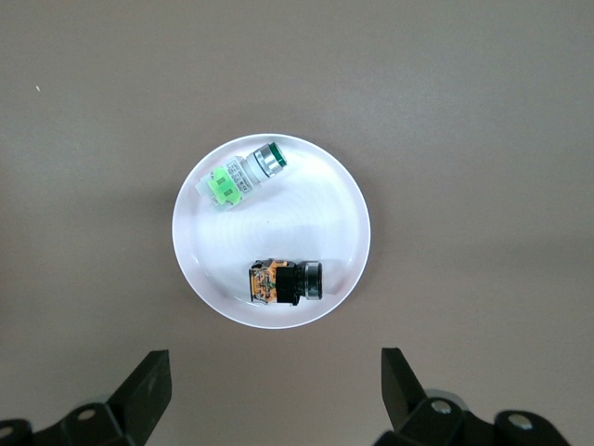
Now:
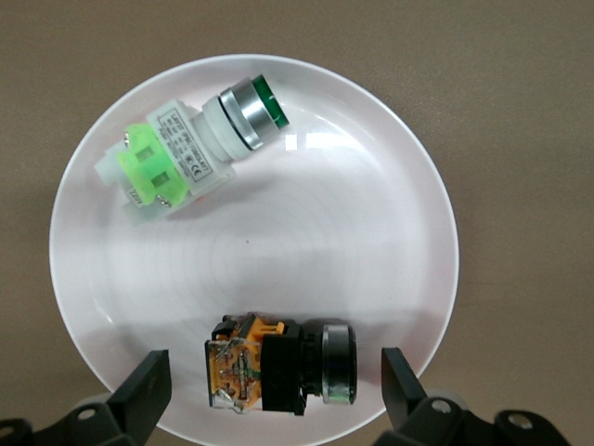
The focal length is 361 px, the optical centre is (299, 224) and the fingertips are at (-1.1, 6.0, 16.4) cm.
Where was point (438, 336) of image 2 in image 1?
[362, 265]
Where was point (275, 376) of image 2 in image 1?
[282, 285]
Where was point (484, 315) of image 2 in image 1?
[391, 257]
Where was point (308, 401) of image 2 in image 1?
[300, 300]
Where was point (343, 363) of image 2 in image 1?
[315, 279]
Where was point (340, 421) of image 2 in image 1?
[315, 309]
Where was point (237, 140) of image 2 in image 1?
[262, 173]
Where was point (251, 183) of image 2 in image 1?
[269, 192]
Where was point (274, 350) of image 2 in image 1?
[282, 273]
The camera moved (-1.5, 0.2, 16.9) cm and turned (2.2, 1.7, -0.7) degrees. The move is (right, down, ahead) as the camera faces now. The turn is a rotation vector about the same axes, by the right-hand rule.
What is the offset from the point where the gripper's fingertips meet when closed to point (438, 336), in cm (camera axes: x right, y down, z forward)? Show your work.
Match in image 1: (362, 265)
Lens distortion: small
With the camera's turn undone = (362, 265) rotated by (-2.2, -1.7, 0.7) degrees = (351, 280)
Parallax in x = 351 - 438 = -87 px
Pixels from centre = 351 - 299 = 52 px
Depth = (focal length × move right - pixels from centre × move ahead) / parallax = (361 × (-1.5) - 52 × 16.9) / (-87) = (-541.5 - 878.8) / (-87) = -1420.3 / (-87) = 16.3 cm
Right of the camera = (x - centre x) × depth / focal length = (438 - 299) × 16.3 / 361 = 6.3 cm
Down from the camera = (y - centre y) × depth / focal length = (336 - 224) × 16.3 / 361 = 5.1 cm
From the fingertips = (right, down, depth) - fingertips = (6.3, 5.1, 16.3) - (-1.1, 6.0, 16.4) = (7.4, -0.9, -0.1) cm
Would the fingertips close on that exact spot? no
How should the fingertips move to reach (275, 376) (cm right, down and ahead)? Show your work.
Match in image 1: (282, 285)
Lens distortion: small
With the camera's turn undone = (282, 285) rotated by (-2.2, -1.7, 0.7) degrees = (270, 299)
Parallax in y = 299 - 376 = -77 px
Pixels from centre = 299 - 224 = 75 px
Depth = (focal length × move down - pixels from centre × move ahead) / parallax = (361 × 0.2 - 75 × 16.9) / (-77) = (72.2 - 1267.5) / (-77) = -1195.3 / (-77) = 15.5 cm
Right of the camera = (x - centre x) × depth / focal length = (275 - 299) × 15.5 / 361 = -1.0 cm
Down from the camera = (y - centre y) × depth / focal length = (376 - 224) × 15.5 / 361 = 6.5 cm
From the fingertips = (right, down, depth) - fingertips = (-1.0, 6.5, 15.5) - (-1.1, 6.0, 16.4) = (0.1, 0.5, -0.9) cm
Would the fingertips close on that exact spot? yes
